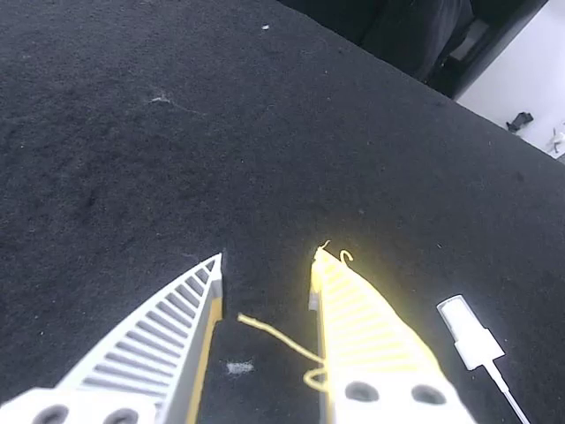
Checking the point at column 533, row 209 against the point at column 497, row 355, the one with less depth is the point at column 497, row 355.
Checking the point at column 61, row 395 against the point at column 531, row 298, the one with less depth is the point at column 61, row 395.
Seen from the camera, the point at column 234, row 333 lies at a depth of 21.3 cm.
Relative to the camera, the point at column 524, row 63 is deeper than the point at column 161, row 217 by 131.7 cm.
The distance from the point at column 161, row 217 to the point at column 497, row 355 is 21.9 cm.
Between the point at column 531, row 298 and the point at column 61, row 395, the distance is 32.4 cm.
